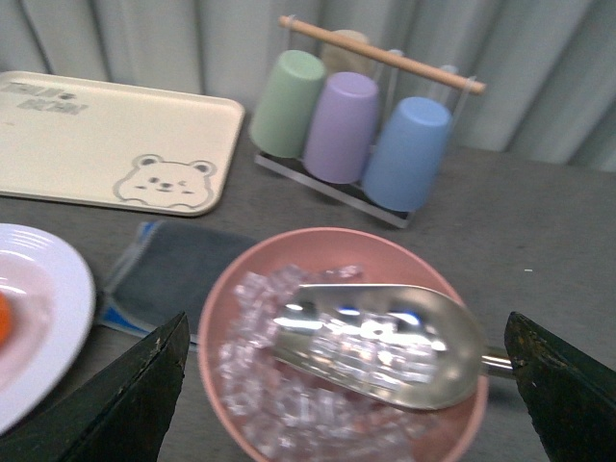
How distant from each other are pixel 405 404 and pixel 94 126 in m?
0.55

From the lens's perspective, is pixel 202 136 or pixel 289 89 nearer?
pixel 289 89

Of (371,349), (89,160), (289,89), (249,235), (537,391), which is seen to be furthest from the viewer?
(89,160)

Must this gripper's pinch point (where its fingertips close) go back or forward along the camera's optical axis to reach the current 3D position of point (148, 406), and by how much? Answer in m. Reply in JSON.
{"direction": "back", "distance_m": 0.020}

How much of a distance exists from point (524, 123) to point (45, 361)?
2.420 ft

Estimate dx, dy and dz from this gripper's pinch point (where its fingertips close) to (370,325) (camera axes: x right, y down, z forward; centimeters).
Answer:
(3.8, 4.5, 18.7)

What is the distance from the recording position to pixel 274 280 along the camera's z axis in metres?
0.31

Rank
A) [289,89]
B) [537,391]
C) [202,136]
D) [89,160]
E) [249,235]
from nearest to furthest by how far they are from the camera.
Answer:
[537,391]
[289,89]
[249,235]
[89,160]
[202,136]

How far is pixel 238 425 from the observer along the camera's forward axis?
248 mm

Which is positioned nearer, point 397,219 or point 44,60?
point 397,219

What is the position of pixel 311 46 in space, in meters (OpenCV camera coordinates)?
(0.004, -0.239, 0.481)

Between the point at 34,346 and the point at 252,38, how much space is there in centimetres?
46.6

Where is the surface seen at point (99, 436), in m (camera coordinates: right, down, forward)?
(-0.036, 0.034, 0.065)

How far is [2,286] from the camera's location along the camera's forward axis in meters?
0.36

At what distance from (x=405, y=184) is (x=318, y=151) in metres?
0.10

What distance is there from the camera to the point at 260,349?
0.28 meters

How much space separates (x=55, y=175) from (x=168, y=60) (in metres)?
0.24

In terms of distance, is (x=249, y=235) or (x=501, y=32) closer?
(x=249, y=235)

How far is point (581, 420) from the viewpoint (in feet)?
0.25

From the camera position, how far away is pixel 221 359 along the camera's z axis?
0.27 meters

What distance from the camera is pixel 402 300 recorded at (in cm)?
29.2

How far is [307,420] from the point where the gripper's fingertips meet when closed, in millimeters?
192

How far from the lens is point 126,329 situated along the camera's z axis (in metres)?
0.35

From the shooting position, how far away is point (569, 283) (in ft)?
1.53

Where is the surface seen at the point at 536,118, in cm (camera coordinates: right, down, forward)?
(38.9, -19.9, 64.8)

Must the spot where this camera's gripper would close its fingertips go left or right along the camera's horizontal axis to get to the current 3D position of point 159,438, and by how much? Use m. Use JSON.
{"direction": "left", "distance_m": 0.041}

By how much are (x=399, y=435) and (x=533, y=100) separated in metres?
0.59
